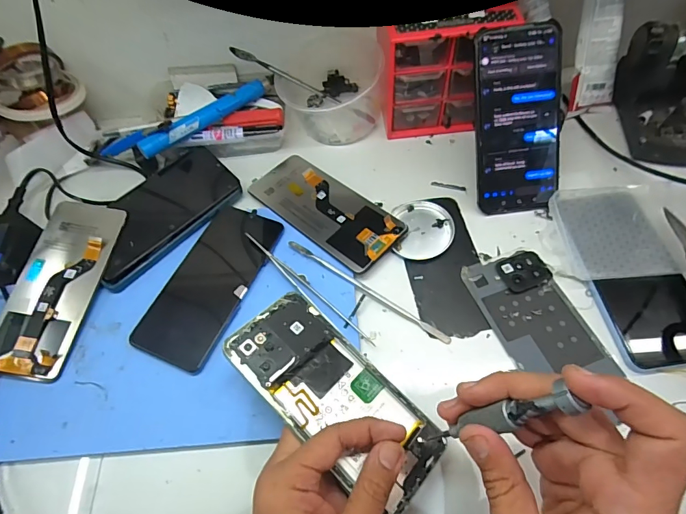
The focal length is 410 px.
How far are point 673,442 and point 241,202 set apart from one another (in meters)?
0.383

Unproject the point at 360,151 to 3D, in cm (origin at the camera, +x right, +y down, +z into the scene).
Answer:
(2.0, -12.0, 46.5)

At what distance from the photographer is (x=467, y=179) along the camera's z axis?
42.9 centimetres

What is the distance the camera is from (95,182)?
1.558 feet

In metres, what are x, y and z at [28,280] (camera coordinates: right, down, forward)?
(-0.282, 0.021, 0.365)

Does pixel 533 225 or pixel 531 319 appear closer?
pixel 531 319

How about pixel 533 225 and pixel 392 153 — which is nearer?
pixel 533 225

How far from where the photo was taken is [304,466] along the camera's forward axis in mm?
241

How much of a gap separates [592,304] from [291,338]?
0.260 metres

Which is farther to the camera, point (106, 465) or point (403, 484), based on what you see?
point (106, 465)

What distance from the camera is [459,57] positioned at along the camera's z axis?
16.01 inches

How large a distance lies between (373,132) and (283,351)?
0.958 ft

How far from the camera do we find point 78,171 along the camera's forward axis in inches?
18.68

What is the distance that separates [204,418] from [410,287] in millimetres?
202

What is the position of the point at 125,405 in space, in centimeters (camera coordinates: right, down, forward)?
(-17.3, 11.9, 32.5)

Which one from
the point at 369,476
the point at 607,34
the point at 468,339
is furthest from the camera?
the point at 607,34

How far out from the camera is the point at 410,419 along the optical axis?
11.46 inches

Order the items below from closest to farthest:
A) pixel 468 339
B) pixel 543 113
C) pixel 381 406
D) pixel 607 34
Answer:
pixel 381 406, pixel 468 339, pixel 543 113, pixel 607 34

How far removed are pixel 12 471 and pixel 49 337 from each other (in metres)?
0.101

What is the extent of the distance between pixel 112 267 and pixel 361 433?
0.275 m

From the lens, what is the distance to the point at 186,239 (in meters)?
0.398

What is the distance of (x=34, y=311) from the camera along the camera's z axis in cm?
35.2

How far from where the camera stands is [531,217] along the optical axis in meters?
0.401
